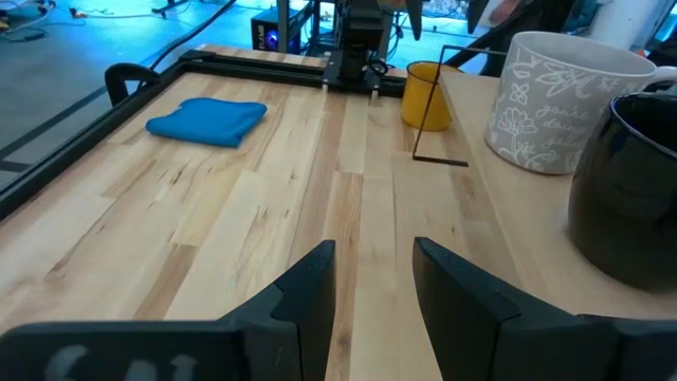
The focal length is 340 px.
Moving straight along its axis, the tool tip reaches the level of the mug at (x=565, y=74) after 16.5 centimeters.
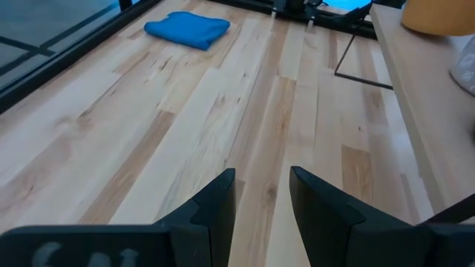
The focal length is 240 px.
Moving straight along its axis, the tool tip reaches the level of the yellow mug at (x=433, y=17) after 25.8 centimeters.
